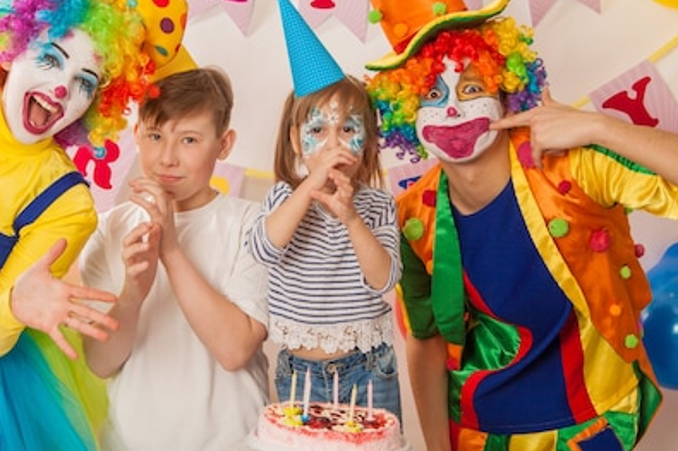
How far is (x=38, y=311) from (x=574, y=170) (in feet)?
3.81

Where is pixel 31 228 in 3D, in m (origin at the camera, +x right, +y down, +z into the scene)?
(-0.61, 0.01, 2.16)

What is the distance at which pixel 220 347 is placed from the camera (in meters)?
2.30

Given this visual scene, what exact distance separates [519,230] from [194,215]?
2.33ft

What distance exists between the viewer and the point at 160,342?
239 cm

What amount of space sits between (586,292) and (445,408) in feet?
1.43

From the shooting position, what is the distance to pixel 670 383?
2.95m

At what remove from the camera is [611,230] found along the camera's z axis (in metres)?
2.47

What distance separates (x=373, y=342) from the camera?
7.78 ft

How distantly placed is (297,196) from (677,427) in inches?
62.3

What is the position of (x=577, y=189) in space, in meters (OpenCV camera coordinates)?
(0.51, -0.08, 2.41)

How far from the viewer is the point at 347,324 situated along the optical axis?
235 centimetres

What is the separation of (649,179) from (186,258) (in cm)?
97

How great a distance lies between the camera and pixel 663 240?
3.19 m

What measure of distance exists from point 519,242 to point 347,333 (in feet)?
1.40

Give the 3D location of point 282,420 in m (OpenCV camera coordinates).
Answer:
(-0.10, 0.33, 1.89)

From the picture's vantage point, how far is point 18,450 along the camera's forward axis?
6.75 feet

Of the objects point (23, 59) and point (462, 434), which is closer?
point (23, 59)

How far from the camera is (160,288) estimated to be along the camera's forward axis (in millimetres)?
2440
